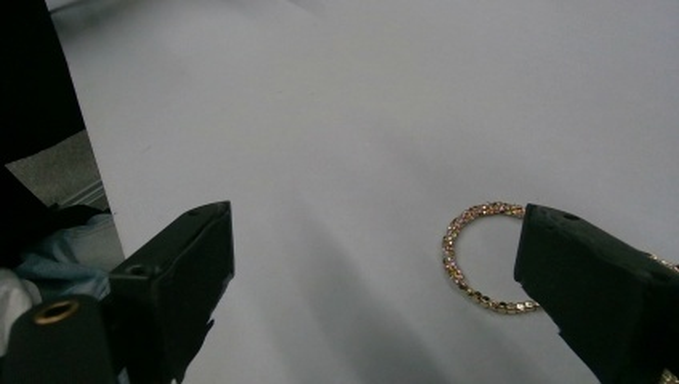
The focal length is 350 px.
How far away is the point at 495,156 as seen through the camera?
0.15m

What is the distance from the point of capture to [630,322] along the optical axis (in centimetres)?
6.0

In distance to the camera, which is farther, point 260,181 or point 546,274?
point 260,181

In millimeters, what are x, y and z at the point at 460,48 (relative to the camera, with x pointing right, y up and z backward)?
(70, 82, -199)

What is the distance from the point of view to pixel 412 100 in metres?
0.18

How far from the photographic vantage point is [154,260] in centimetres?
6.3

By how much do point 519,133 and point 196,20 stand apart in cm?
28.0

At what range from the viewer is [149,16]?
327 millimetres

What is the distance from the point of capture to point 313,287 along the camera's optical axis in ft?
0.46

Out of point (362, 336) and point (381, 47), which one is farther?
point (381, 47)

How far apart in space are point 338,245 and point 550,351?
82 mm

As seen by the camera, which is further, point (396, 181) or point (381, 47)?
point (381, 47)

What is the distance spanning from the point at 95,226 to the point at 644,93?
0.44 meters

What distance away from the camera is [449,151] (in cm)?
16.1

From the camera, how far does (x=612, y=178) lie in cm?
13.6

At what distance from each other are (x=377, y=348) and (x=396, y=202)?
60 mm

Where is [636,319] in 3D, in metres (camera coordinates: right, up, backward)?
(0.051, -0.022, -0.059)
